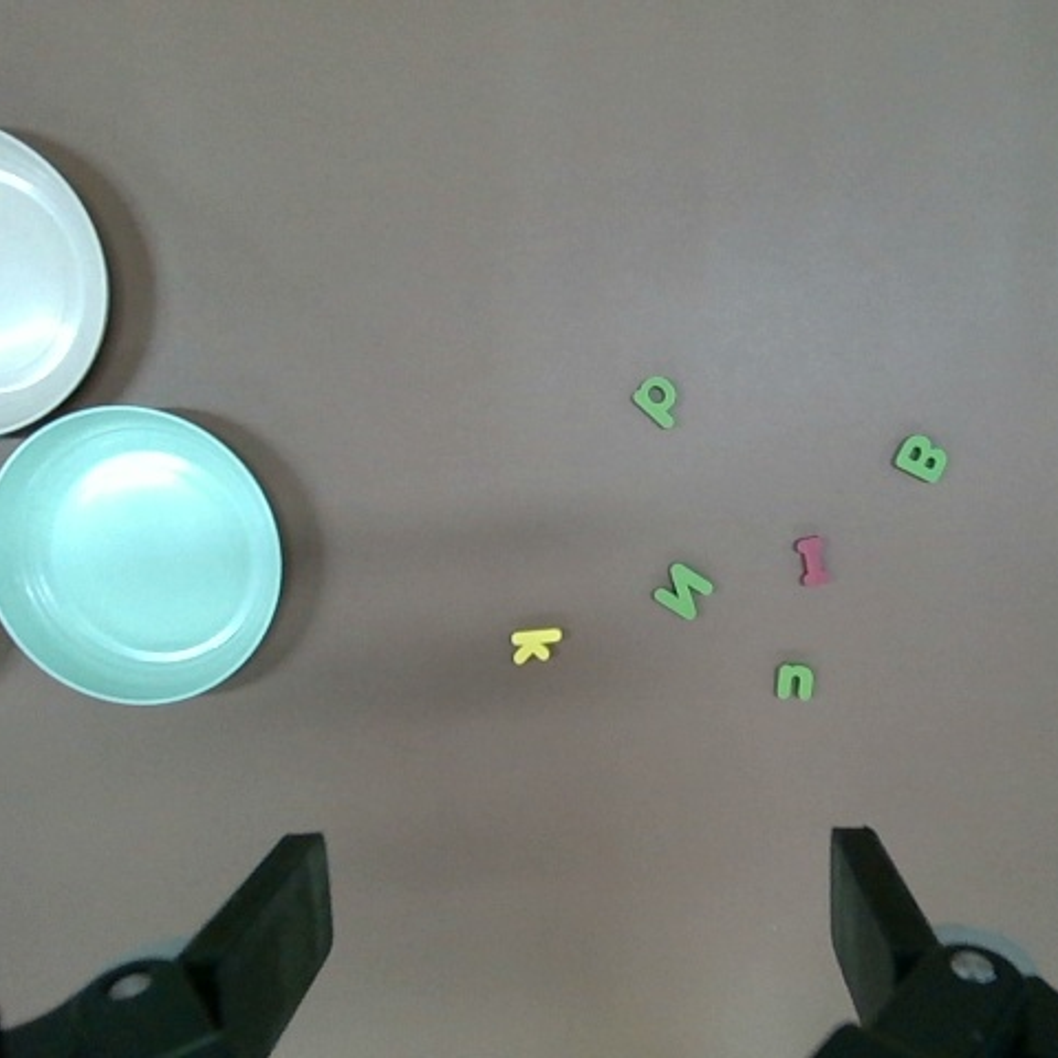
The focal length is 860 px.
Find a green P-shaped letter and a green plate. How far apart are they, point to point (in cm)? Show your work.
Green P-shaped letter: pixel (655, 395), depth ≈ 56.3 cm
Green plate: pixel (131, 538), depth ≈ 57.5 cm
Difference across the image ≈ 36.8 cm
Depth difference = 57.5 - 56.3 = 1.2 cm
Straight-line distance = √(difference across the image² + depth difference²) = √(36.8² + 1.2²) = 36.8 cm
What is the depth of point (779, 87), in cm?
53.6
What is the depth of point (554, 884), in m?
0.613
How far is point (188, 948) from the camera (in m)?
0.114
